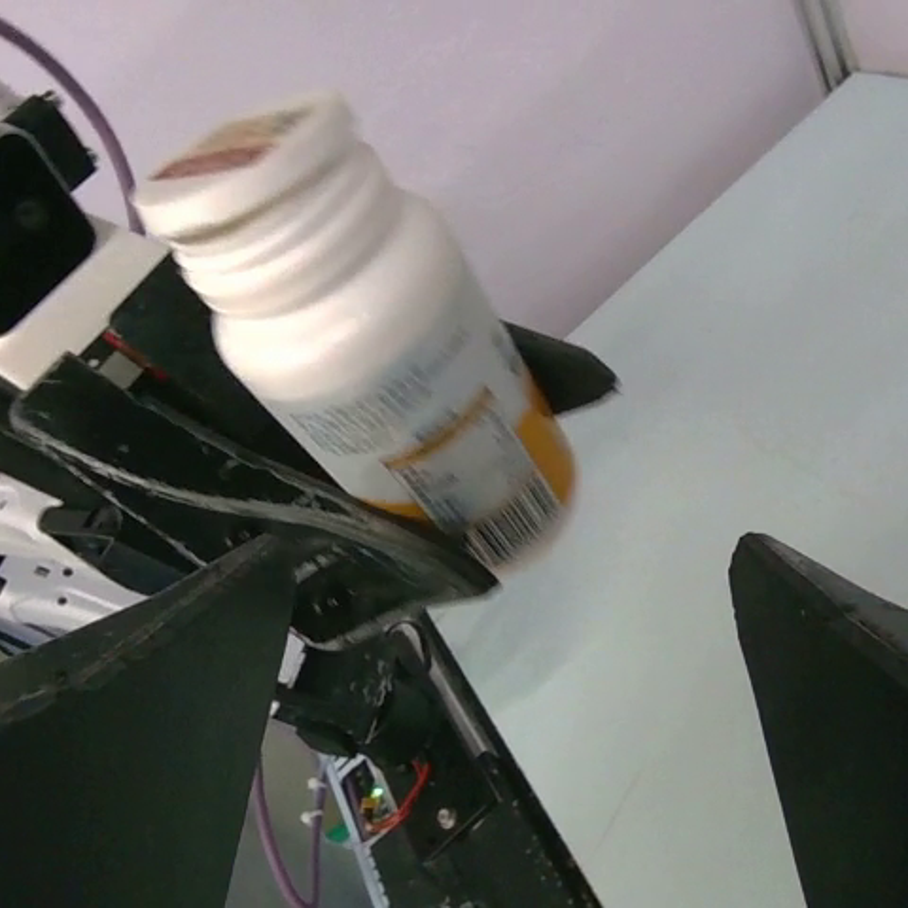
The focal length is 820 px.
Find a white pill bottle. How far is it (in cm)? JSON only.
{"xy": [358, 331], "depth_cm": 13.6}
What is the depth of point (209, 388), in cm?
22.2
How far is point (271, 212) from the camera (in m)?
0.127
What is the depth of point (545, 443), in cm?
18.0
